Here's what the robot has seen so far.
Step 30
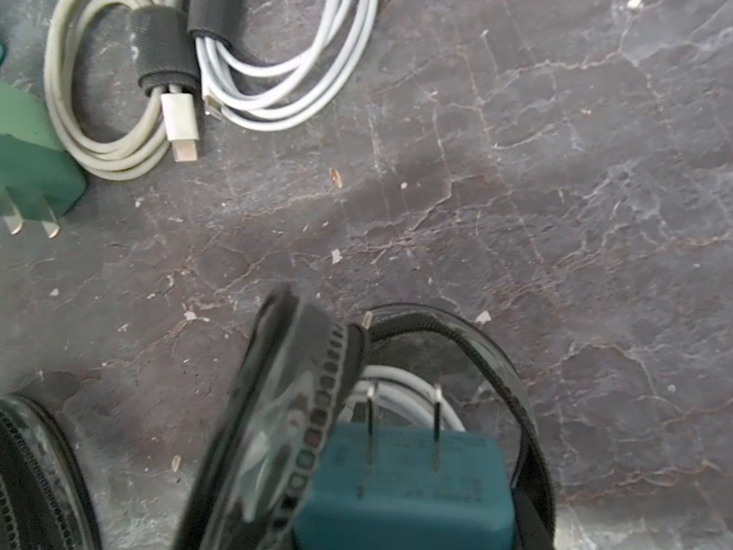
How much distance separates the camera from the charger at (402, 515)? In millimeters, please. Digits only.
75

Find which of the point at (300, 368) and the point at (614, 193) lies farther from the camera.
point at (614, 193)

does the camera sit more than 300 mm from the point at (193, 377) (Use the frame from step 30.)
no

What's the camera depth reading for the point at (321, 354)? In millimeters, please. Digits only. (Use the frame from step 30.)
72

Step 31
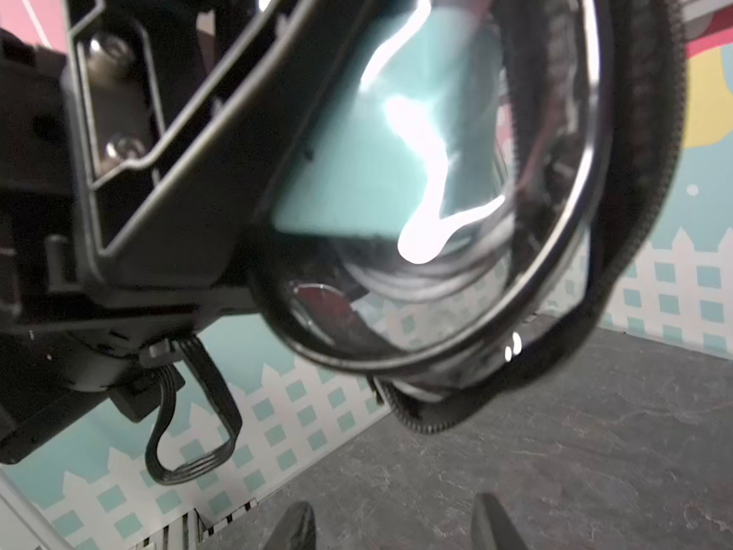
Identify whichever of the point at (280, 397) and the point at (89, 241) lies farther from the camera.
point at (280, 397)

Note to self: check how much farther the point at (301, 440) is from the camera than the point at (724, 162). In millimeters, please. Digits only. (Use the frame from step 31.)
246

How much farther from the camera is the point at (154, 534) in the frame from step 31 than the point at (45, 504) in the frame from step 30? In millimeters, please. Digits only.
502

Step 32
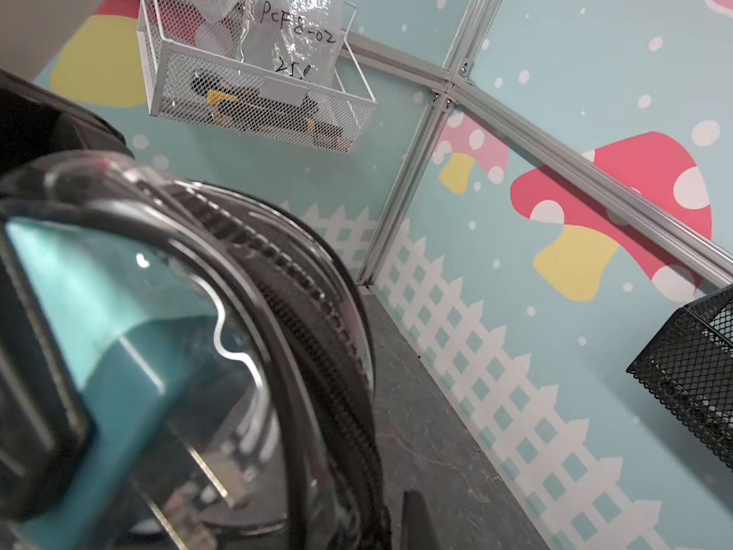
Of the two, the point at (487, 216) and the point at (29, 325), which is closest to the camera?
point at (29, 325)

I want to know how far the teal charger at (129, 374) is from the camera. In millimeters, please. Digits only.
66

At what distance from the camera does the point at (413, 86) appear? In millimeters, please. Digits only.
766

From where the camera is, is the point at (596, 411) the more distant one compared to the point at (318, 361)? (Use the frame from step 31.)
yes

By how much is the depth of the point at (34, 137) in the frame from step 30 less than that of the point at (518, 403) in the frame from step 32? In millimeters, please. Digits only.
526

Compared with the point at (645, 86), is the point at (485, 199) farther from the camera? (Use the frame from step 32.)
yes

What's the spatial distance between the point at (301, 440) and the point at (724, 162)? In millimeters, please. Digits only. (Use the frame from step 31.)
733

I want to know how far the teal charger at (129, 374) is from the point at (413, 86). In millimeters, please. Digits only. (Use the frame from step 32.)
781

